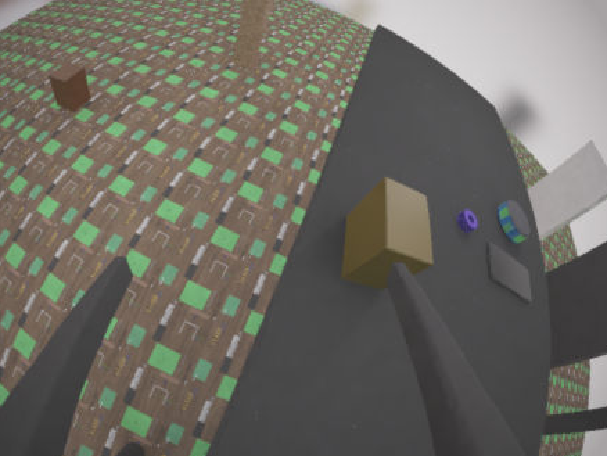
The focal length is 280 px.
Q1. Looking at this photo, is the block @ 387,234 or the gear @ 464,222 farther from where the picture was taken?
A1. gear

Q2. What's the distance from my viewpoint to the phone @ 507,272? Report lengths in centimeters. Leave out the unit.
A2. 38.7

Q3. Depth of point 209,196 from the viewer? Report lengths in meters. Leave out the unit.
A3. 1.298

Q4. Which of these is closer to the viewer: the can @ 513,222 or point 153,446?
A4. can @ 513,222

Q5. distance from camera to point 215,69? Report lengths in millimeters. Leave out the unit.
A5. 1775

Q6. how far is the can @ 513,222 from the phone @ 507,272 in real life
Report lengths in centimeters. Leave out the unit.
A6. 10.3

